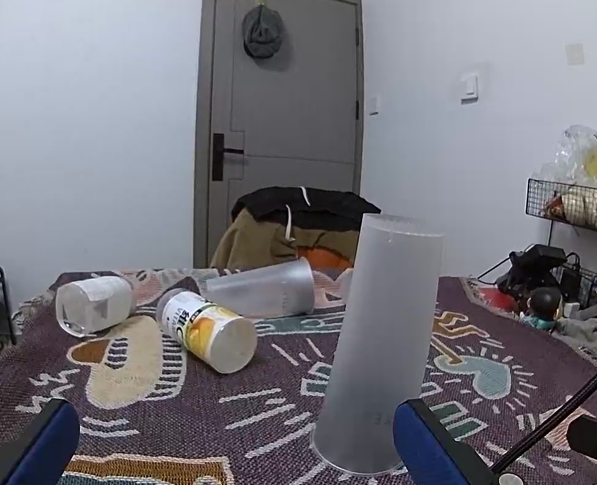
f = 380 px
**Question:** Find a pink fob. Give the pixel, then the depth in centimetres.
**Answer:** The camera can't see the pink fob from here.

**Question:** Tell me which of the surface at column 143, row 89 and the surface at column 421, row 322 is more distant from the lens.
**Answer:** It would be the surface at column 143, row 89.

**Question:** Kindly provide the distance between the surface at column 353, row 21 and the tall frosted plastic cup at pixel column 383, row 342. (Unit: centimetres)
**Answer:** I'd say 214.0 centimeters.

